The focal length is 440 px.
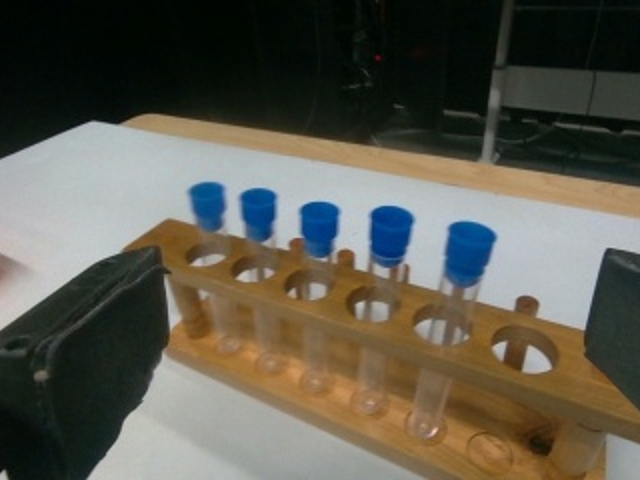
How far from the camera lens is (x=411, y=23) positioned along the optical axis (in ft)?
6.032

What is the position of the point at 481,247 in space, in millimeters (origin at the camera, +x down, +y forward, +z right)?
(2, 141, 53)

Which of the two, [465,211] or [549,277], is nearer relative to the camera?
[549,277]

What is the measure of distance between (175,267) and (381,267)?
0.344ft

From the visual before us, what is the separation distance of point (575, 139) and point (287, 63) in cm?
129.2

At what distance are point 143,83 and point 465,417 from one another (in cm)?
156.6

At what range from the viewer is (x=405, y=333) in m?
0.166

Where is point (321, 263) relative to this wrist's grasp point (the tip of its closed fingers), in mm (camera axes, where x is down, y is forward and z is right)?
(3, 70, -11)

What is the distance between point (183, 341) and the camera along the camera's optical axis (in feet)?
0.881

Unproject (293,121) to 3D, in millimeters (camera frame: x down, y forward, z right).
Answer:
(-458, 1676, -103)

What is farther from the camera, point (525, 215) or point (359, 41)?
point (359, 41)

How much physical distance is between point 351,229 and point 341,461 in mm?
203

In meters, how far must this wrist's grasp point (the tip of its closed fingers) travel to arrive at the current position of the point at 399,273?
0.061

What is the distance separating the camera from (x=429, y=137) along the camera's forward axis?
2.032m

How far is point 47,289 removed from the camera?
347 mm

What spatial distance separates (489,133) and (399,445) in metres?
1.661

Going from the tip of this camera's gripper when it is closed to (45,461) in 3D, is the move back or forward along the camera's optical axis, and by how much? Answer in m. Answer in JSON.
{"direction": "back", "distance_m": 0.053}

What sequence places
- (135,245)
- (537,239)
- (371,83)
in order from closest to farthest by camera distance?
(135,245) → (537,239) → (371,83)

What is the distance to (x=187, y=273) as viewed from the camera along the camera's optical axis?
209mm

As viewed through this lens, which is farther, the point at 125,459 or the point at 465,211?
the point at 465,211

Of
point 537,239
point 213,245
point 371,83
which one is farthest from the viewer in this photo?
point 371,83

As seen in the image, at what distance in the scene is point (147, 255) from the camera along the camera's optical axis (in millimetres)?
83

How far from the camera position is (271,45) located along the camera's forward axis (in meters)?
1.536

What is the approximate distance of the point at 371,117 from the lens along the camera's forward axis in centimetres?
208.1

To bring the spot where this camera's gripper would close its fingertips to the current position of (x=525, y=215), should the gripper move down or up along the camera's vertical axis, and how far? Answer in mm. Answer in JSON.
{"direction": "up", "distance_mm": 28}

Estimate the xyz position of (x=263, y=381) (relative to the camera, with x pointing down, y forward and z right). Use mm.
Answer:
(78, 240, -31)

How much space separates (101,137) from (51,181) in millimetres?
128
